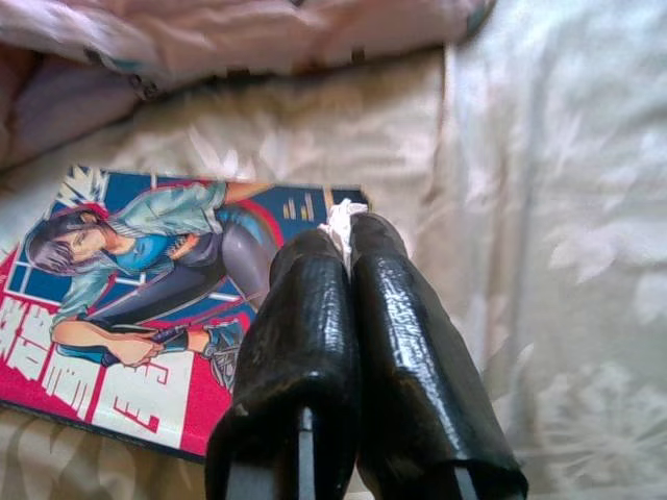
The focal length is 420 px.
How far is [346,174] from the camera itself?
27.6 cm

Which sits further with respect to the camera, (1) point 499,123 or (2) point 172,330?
(1) point 499,123

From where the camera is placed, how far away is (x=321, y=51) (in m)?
0.326

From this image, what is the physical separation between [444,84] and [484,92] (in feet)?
0.099

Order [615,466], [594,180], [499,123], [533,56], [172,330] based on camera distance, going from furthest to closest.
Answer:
1. [533,56]
2. [499,123]
3. [594,180]
4. [172,330]
5. [615,466]

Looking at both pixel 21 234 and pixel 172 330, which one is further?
pixel 21 234

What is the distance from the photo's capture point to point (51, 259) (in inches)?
9.65

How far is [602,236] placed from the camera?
8.85 inches

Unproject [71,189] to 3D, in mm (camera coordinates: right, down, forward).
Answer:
(-173, -39, 279)

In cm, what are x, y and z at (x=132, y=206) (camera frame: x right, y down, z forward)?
(-12.4, -2.5, 26.2)

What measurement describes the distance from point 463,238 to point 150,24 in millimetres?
284

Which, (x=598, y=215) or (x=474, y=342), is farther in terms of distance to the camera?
(x=598, y=215)

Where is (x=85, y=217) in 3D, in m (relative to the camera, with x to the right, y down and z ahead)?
(-0.154, -0.019, 0.263)

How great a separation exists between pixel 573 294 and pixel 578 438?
68mm

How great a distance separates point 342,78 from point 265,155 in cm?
10.2

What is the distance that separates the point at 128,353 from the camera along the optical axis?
20.1cm

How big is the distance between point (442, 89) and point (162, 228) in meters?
0.225

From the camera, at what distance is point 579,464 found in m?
0.163

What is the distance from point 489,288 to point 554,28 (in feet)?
0.898

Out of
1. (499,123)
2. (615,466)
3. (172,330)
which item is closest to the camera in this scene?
(615,466)

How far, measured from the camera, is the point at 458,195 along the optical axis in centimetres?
25.2

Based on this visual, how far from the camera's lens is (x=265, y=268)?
8.72 inches

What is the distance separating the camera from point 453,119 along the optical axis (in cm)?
29.6
